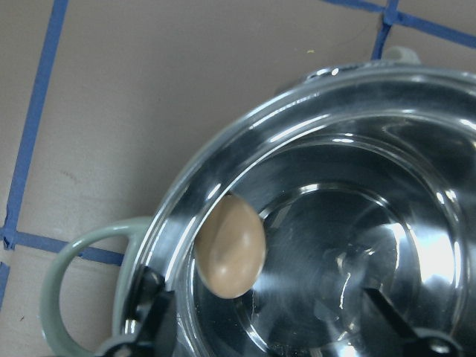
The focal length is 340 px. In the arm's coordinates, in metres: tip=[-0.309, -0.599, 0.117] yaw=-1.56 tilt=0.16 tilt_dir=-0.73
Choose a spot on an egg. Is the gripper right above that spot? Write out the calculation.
Egg: at (230, 239)
Going straight down, the gripper lands at: (253, 277)
Error right in the picture ≈ -0.013 m
Error up in the picture ≈ 0.024 m
Picture right, in the arm's axes = (cos(yaw), sin(yaw)) = (cos(-1.56), sin(-1.56)) = (0.011, -1.000)
Picture up, in the arm's axes = (-sin(yaw), cos(yaw)) = (1.000, 0.011)
Move = error right * picture right + error up * picture up = -0.013 * (0.011, -1.000) + 0.024 * (1.000, 0.011) = (0.024, 0.013) m
Goal = tip + move = (-0.309, -0.599) + (0.024, 0.013) = (-0.285, -0.586) m
Length of the move = sqrt(0.024^2 + 0.013^2) = 0.027 m
Lined up (within 0.02 m)? 0.027 >= 0.02, so no
